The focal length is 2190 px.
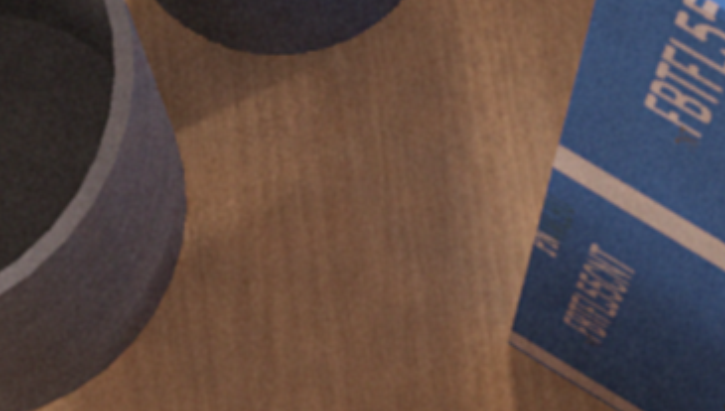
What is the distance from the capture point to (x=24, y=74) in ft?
1.472

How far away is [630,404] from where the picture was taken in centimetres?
41.9

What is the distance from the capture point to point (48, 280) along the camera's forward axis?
0.360m

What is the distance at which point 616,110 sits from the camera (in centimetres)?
26.5

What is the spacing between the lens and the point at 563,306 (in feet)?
1.241

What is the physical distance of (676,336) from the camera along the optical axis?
0.350 m
